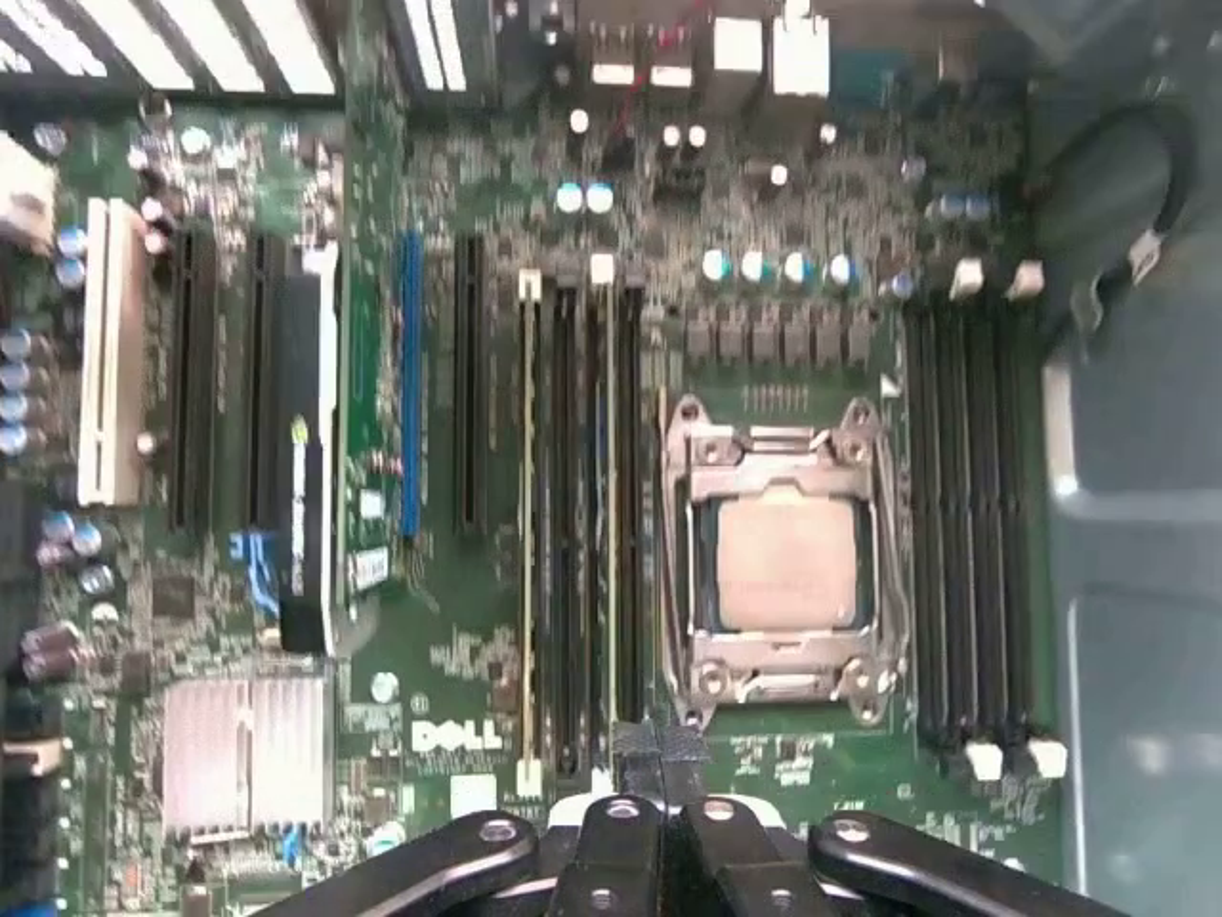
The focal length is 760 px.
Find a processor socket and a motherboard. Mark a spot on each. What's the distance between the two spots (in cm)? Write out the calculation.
Processor socket: pixel (787, 602), depth ≈ 23.1 cm
Motherboard: pixel (447, 447), depth ≈ 23.1 cm
Difference in the image plane ≈ 11.4 cm
Depth difference = 23.1 - 23.1 = 0.0 cm
Total distance = sqrt(difference in the image plane^2 + depth difference^2) = sqrt(11.4^2 + 0.0^2) = 11.4 cm
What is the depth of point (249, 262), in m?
0.225
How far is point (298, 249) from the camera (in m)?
0.230
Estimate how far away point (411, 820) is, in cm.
22.3
